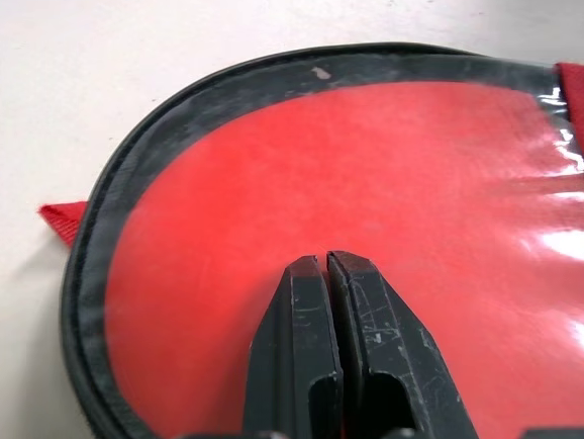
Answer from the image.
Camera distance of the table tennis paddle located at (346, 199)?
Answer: 12.3 cm
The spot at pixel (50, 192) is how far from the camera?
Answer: 14.7 cm
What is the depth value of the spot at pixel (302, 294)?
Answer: 7.5 cm
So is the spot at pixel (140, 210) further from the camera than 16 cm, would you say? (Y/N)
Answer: N
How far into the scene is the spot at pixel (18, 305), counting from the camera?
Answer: 12.1 cm
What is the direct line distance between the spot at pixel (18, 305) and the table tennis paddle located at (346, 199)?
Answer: 10.6 cm
